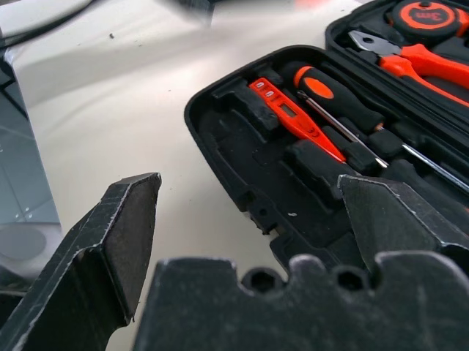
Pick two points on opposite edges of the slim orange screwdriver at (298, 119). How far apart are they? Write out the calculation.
True span ≈ 1.9 cm
Edges: (288, 130), (305, 113)
Apparent span = √((305 - 288)² + (130 - 113)²) = 24 px
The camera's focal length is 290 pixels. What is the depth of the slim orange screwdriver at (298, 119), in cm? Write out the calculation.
Distance from the camera = focal length · true span / apparent span = 290 · 1.9 / 24 = 23.0 cm
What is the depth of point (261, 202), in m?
0.174
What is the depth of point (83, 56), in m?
0.336
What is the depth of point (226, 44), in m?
0.295
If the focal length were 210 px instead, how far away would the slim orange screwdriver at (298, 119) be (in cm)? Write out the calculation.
Distance from the camera = focal length · true span / apparent span = 210 · 1.9 / 24 = 16.6 cm
